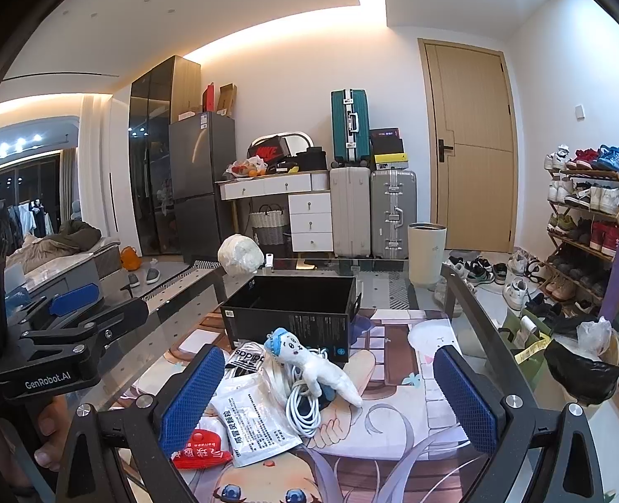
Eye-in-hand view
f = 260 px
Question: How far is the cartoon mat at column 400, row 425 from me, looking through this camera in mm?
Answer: 200

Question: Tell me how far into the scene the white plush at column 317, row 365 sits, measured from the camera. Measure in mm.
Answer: 236

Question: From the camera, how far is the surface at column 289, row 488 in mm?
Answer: 145

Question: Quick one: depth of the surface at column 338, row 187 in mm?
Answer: 1902

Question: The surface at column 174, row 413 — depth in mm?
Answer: 61

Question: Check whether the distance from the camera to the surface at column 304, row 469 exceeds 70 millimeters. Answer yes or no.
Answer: Yes

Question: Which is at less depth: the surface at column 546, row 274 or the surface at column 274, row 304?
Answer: surface at column 274, row 304

